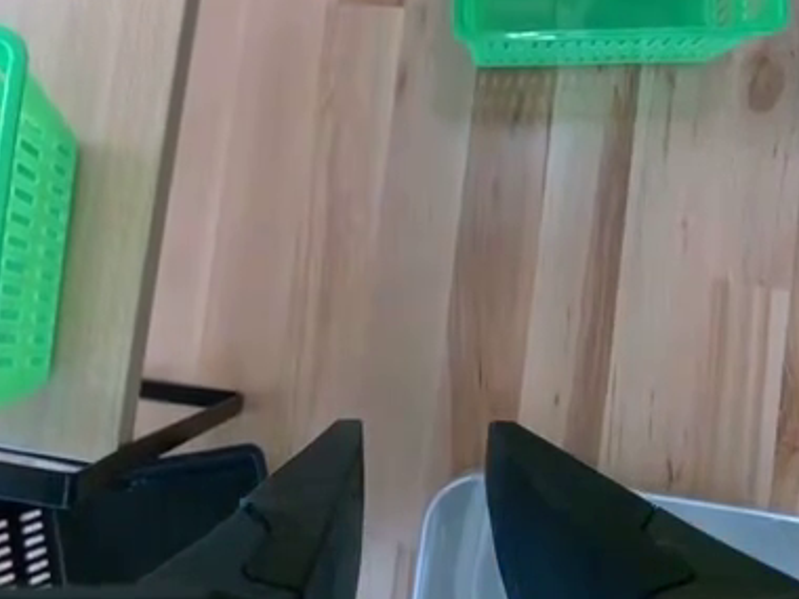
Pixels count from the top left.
Suppose the image is mirrored across its horizontal midline. Is the black basket near (101, 541) then left or right of centre?
1: left 2: right
1

If the robot shifts sideways to the camera's left, does it go away from or toward the black basket near (101, 541)?
1: away from 2: toward
2

